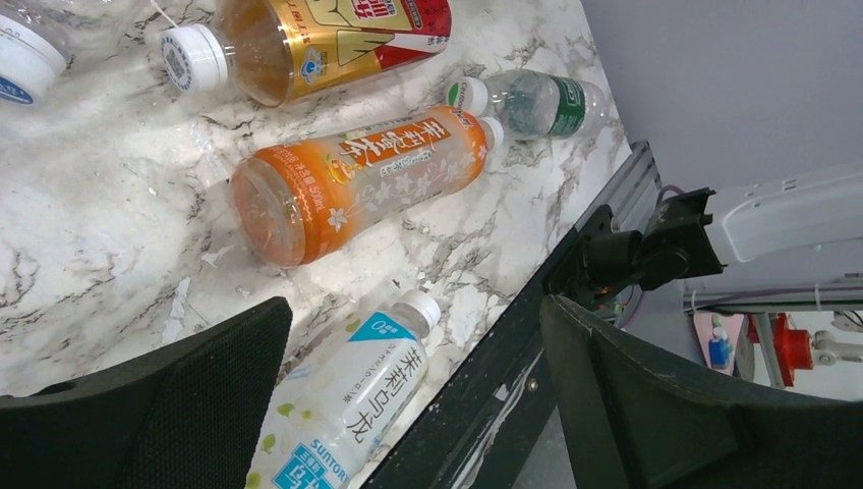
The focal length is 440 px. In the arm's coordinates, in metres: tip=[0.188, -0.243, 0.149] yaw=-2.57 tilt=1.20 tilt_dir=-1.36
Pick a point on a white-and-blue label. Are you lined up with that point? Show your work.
White-and-blue label: pixel (22, 97)
Going straight down, the gripper lands at: (249, 316)
Gap right in the picture ≈ -0.106 m
Gap up in the picture ≈ 0.081 m
Picture right, in the arm's axes = (cos(yaw), sin(yaw)) = (cos(-2.57), sin(-2.57)) = (-0.841, -0.541)
Picture up, in the arm's axes = (-sin(yaw), cos(yaw)) = (0.541, -0.841)
Move = gap right * picture right + gap up * picture up = -0.106 * (-0.841, -0.541) + 0.081 * (0.541, -0.841) = (0.133, -0.011) m
New position = tip + move = (0.188, -0.243) + (0.133, -0.011) = (0.321, -0.254) m
Length of the move = sqrt(0.133^2 + (-0.011)^2) = 0.133 m
Lined up (within 0.02 m)? 0.133 >= 0.02, so no
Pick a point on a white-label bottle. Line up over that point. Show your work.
White-label bottle: pixel (343, 396)
Going straight down, the gripper lands at: (249, 316)
Gap right in the picture ≈ 0.028 m
Gap up in the picture ≈ -0.041 m
Picture right, in the arm's axes = (cos(yaw), sin(yaw)) = (cos(-2.57), sin(-2.57)) = (-0.841, -0.541)
Picture up, in the arm's axes = (-sin(yaw), cos(yaw)) = (0.541, -0.841)
Move = gap right * picture right + gap up * picture up = 0.028 * (-0.841, -0.541) + (-0.041) * (0.541, -0.841) = (-0.046, 0.019) m
New position = tip + move = (0.188, -0.243) + (-0.046, 0.019) = (0.142, -0.224) m
Length of the move = sqrt((-0.046)^2 + 0.019^2) = 0.050 m
Lined up before the move (within 0.02 m)? 0.050 >= 0.02, so no
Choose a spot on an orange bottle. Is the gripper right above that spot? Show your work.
Orange bottle: pixel (319, 187)
Going straight down, the gripper lands at: (249, 316)
Gap right in the picture ≈ 0.005 m
Gap up in the picture ≈ 0.061 m
Picture right, in the arm's axes = (cos(yaw), sin(yaw)) = (cos(-2.57), sin(-2.57)) = (-0.841, -0.541)
Picture up, in the arm's axes = (-sin(yaw), cos(yaw)) = (0.541, -0.841)
Move = gap right * picture right + gap up * picture up = 0.005 * (-0.841, -0.541) + 0.061 * (0.541, -0.841) = (0.029, -0.054) m
New position = tip + move = (0.188, -0.243) + (0.029, -0.054) = (0.217, -0.297) m
Length of the move = sqrt(0.029^2 + (-0.054)^2) = 0.061 m
Lined up (within 0.02 m)? 0.061 >= 0.02, so no
